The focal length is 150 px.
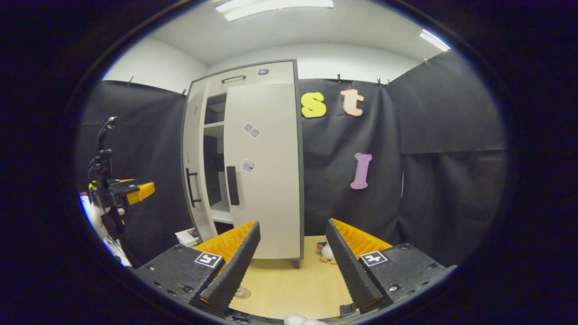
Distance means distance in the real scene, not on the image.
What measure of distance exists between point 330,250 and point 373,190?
57.8 cm

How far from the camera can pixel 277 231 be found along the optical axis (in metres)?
0.476

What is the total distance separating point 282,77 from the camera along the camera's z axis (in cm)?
46.2

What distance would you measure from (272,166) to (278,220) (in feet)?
0.712

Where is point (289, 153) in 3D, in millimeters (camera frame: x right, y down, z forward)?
(-1, -44, 454)

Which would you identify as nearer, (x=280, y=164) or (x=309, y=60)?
(x=280, y=164)

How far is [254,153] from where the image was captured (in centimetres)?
43.8

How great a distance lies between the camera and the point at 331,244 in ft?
0.383

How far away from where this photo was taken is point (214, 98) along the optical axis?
51.5 cm

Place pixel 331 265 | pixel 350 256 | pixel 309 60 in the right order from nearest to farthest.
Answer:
pixel 350 256, pixel 331 265, pixel 309 60

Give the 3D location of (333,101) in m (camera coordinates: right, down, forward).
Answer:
(0.320, -0.537, 0.932)

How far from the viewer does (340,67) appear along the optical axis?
924 millimetres

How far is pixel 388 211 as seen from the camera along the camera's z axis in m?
0.889

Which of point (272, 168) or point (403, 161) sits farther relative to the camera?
point (403, 161)

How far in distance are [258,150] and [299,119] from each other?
17.8 cm

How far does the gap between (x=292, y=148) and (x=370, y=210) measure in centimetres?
87.7

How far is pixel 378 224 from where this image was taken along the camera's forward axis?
2.974 feet

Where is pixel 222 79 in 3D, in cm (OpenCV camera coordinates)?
(-30.2, -44.0, 48.4)

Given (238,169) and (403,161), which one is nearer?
(238,169)

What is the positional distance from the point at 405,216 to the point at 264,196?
1099 mm

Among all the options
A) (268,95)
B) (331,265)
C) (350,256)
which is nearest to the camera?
(350,256)

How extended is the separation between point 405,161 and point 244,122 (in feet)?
3.571

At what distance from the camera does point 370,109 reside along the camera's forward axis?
889 millimetres
